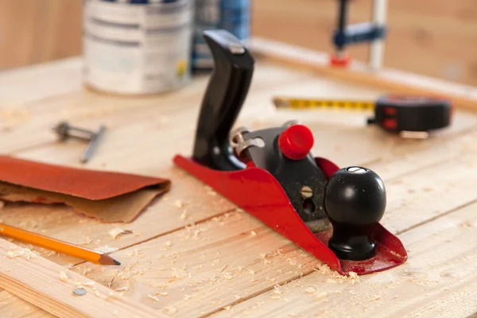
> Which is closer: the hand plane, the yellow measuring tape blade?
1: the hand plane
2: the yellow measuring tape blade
1
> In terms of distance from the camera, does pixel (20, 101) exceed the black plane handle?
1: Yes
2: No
1
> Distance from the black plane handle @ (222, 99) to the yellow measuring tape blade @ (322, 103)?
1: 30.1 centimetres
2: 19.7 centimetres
2
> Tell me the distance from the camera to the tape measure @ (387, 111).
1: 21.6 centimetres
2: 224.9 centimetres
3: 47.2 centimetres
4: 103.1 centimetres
4
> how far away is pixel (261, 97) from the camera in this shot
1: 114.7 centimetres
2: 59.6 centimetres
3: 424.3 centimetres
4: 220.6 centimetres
1
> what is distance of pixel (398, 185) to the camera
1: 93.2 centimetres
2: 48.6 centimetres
1
